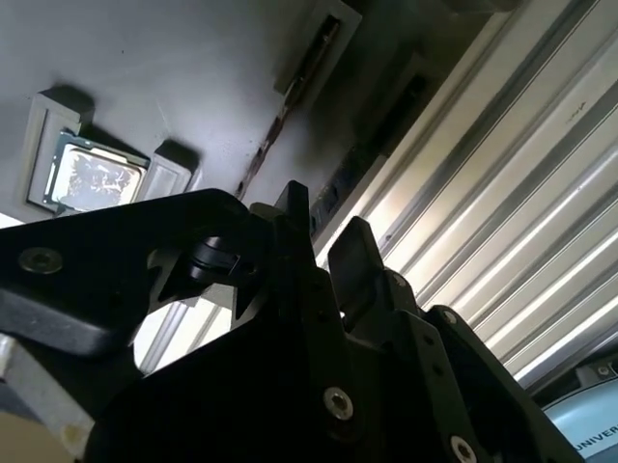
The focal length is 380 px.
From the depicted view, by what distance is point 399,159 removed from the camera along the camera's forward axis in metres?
0.178

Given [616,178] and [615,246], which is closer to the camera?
[616,178]

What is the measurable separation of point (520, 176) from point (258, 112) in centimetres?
12.7

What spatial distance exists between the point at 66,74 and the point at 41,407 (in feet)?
0.453

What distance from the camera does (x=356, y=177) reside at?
15.6 centimetres

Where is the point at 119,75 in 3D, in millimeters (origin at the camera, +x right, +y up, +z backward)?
(-75, 62, -151)

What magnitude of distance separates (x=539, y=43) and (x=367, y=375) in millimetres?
152

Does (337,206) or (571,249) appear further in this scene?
(571,249)

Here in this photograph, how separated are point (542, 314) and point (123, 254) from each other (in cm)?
23.8

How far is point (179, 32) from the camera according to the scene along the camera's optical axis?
0.470 ft

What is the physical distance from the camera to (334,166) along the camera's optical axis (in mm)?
170

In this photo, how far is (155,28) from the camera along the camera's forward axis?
0.467 feet

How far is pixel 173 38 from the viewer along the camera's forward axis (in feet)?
0.473

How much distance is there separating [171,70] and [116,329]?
0.392ft

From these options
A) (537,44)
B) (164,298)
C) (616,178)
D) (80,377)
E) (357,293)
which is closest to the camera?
(80,377)

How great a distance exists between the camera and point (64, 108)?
0.148 metres

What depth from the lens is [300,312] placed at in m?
0.079

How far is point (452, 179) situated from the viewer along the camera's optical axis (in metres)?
0.183

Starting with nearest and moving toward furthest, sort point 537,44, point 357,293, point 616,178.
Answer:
point 357,293 → point 537,44 → point 616,178

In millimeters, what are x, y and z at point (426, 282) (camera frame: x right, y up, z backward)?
(66, -29, -214)

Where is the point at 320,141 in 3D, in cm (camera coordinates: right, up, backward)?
(0.5, 3.9, -16.4)

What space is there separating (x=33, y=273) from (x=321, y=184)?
12.5 cm
